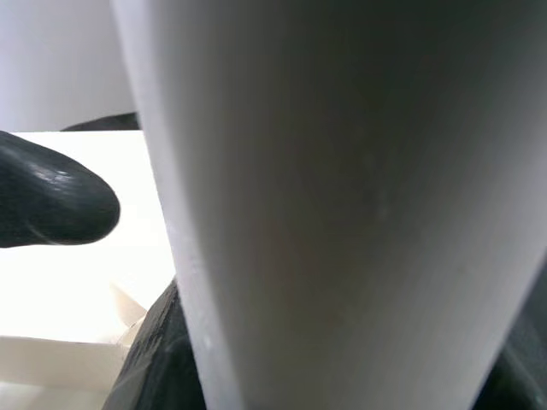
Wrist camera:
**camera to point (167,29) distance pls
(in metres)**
0.044 metres

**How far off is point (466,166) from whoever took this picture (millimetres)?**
45 millimetres

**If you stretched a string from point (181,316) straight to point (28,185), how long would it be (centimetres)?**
4.9 centimetres

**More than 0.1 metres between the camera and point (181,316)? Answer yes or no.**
No

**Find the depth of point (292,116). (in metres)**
0.042 metres

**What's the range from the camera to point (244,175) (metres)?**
0.047 metres

